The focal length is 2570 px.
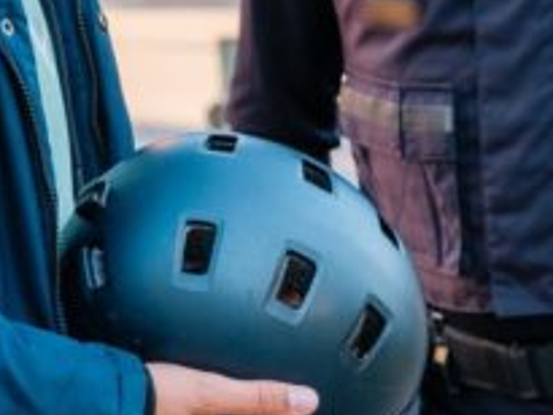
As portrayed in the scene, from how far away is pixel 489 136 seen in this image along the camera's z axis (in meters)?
2.74

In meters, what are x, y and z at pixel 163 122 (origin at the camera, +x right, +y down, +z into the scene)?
(-0.61, -0.46, 13.96)

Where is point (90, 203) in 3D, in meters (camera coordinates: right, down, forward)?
(-0.16, 0.00, 2.25)

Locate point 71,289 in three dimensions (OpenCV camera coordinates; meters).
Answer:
(-0.17, 0.07, 2.20)

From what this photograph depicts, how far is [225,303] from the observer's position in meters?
2.13

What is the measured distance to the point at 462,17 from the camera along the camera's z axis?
2763 millimetres

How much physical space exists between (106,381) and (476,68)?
2.82 feet

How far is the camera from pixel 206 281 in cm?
214

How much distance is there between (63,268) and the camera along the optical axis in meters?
2.20

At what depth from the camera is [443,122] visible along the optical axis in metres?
2.78

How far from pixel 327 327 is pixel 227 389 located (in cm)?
12

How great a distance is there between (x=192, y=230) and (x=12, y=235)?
158 millimetres

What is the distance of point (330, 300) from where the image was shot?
2166 millimetres

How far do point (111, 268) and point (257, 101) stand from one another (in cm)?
100

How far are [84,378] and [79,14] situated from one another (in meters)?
0.42

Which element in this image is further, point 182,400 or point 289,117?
point 289,117

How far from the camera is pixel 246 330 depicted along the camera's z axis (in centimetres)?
213

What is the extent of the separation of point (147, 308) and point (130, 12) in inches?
859

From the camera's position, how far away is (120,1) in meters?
25.7

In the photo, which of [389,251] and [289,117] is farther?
[289,117]
